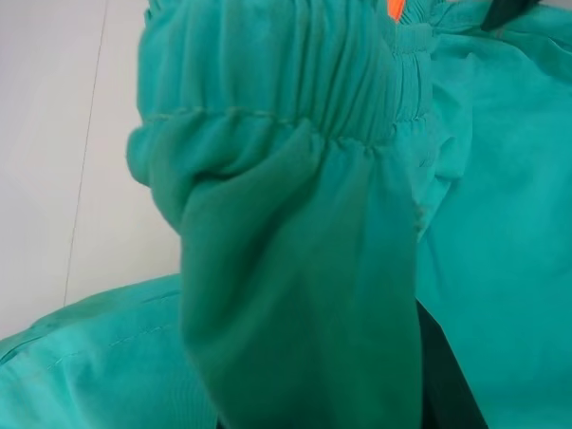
Question: what's the real distance point (3, 204) to point (11, 314)
A: 35.8 cm
B: 9.9 cm
C: 5.2 cm
D: 18.9 cm
Answer: B: 9.9 cm

Question: Estimate the distance that separates point (267, 73) and point (97, 10).
A: 39.8 cm
B: 72.5 cm
Answer: A: 39.8 cm

Question: From where this photo was taken, how far away is point (3, 204)?
A: 29.6 cm
B: 17.5 cm
Answer: A: 29.6 cm

Question: How far is point (210, 75) located from point (501, 96)?
A: 29.0 cm
B: 15.8 cm
Answer: B: 15.8 cm

Question: How far into the scene is point (97, 10), counting from the camera?
A: 36.6 cm
B: 16.8 cm
Answer: A: 36.6 cm

